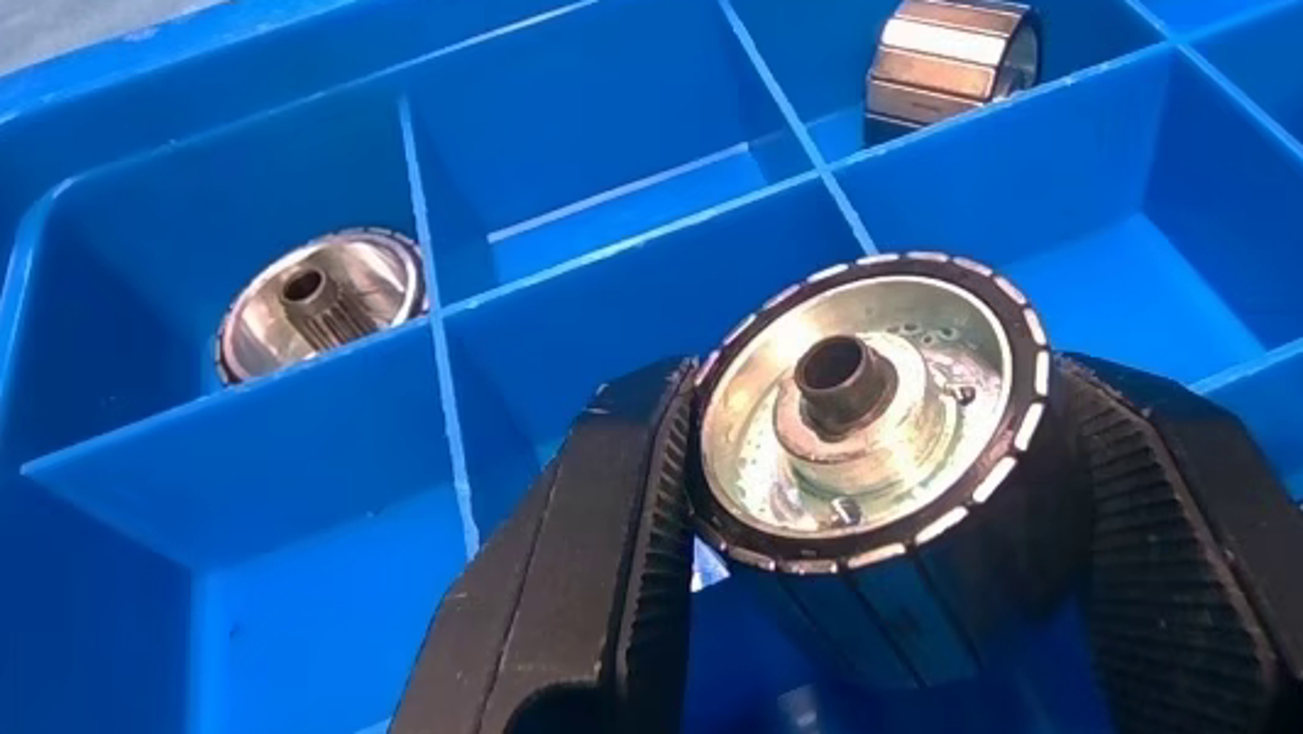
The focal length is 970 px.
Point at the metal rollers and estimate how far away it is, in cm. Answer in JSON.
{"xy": [856, 409], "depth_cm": 8.2}
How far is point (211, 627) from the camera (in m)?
0.140
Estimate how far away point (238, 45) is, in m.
0.140
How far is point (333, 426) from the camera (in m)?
0.133
